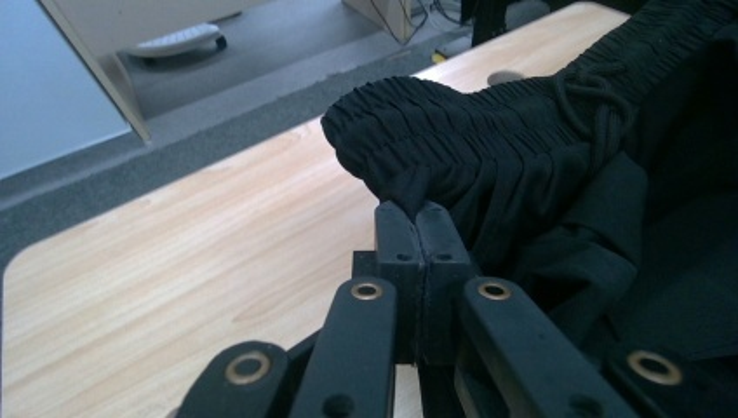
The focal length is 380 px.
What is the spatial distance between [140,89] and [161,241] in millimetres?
1485

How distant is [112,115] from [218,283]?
1.210 m

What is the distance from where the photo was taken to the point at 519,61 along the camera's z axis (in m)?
0.491

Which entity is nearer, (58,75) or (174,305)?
(174,305)

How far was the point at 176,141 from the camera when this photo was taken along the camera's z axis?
4.309ft

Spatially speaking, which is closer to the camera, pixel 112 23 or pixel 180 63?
pixel 112 23

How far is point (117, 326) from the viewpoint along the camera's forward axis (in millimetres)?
294

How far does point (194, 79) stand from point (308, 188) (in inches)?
56.56

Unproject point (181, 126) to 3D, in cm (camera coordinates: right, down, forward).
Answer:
(-67.2, -29.7, 136.0)

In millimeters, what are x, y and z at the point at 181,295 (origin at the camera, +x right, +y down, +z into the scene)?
(-152, 71, 307)

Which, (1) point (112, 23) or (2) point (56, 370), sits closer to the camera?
(2) point (56, 370)

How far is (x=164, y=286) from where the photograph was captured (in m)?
0.313

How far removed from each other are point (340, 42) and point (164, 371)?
5.249ft

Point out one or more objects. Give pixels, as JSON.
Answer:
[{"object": "drawstring knot", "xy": [601, 100]}]

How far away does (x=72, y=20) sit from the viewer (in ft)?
3.398

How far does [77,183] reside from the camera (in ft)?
4.010

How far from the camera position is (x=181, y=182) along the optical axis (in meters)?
0.388

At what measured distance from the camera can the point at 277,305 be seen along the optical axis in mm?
296
